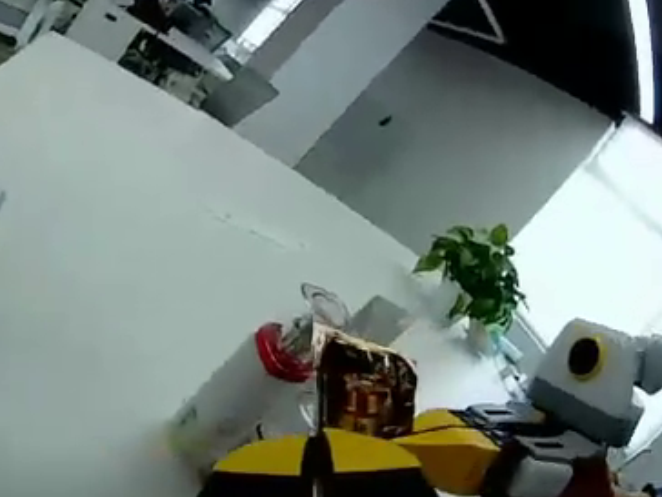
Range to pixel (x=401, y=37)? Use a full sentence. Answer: The z-distance from the camera to pixel (x=401, y=37) is 298.3 centimeters.
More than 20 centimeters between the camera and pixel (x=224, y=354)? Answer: Yes
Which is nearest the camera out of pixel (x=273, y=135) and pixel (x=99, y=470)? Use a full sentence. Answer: When pixel (x=273, y=135) and pixel (x=99, y=470) are compared by distance to the camera, the closer is pixel (x=99, y=470).
